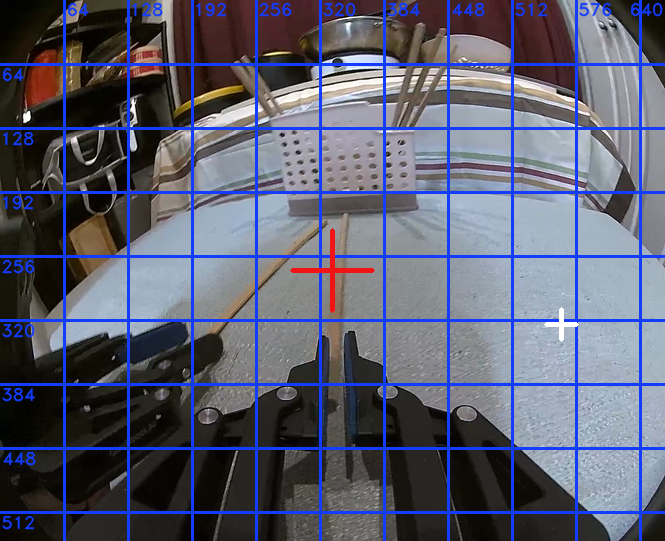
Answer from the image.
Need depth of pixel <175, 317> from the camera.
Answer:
7.7 inches
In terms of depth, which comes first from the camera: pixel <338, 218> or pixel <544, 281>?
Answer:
pixel <544, 281>
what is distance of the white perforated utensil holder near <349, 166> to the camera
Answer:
11.8 inches
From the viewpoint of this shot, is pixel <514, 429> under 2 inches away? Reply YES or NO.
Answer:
NO
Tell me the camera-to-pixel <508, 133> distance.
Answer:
13.4 inches
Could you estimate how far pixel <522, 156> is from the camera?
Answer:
14.0 inches
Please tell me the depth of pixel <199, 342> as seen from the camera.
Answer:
5.3 inches
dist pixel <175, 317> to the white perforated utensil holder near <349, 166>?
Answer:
10.3 inches
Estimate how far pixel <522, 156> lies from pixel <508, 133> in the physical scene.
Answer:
2.1 inches
